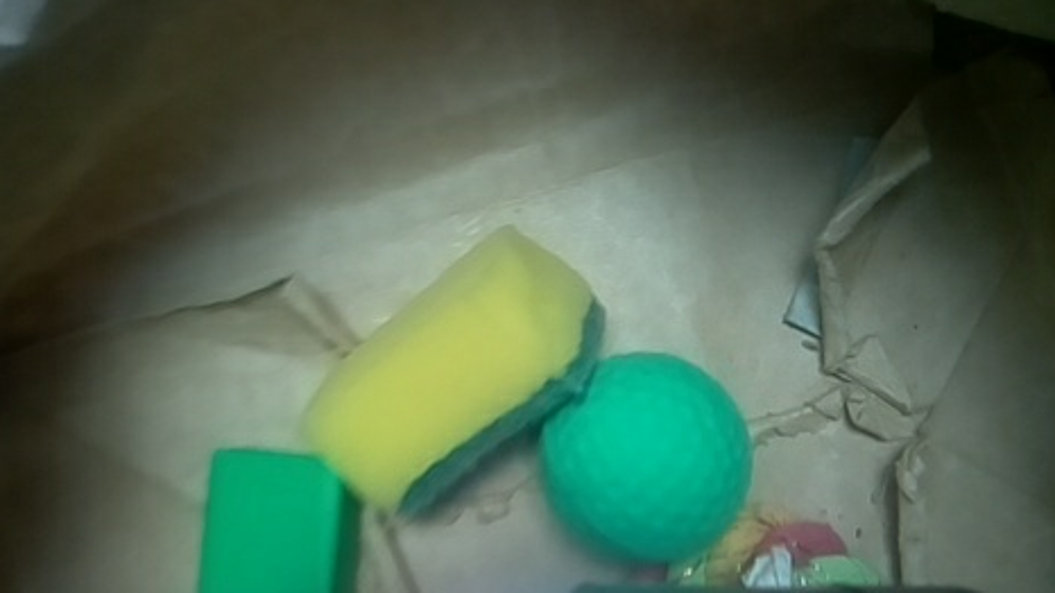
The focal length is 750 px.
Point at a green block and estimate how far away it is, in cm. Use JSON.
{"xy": [279, 537], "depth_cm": 14.0}
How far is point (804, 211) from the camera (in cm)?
16.6
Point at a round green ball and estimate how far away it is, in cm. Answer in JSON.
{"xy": [646, 456], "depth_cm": 13.6}
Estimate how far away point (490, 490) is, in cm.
16.0
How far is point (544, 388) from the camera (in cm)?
13.3
